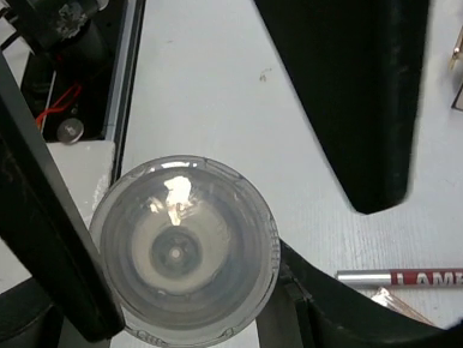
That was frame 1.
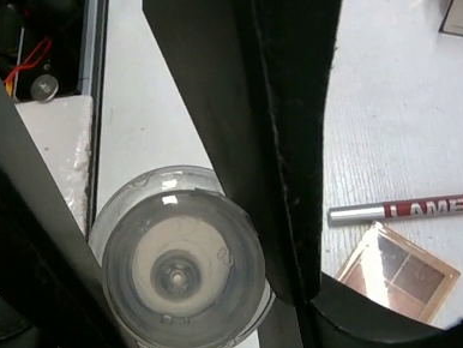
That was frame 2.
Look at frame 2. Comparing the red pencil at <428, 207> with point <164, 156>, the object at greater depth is point <164, 156>.
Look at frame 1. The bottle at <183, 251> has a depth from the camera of 3.2 inches.
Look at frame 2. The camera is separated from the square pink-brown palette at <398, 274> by 13.9 inches.
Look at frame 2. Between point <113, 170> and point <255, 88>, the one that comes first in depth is point <255, 88>.
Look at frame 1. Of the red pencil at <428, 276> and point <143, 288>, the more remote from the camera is the red pencil at <428, 276>.
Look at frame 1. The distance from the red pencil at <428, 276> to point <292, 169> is 5.5 inches.
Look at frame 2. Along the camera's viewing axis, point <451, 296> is 13.7 inches out.
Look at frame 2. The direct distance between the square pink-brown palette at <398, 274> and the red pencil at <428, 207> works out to 2.1 inches.
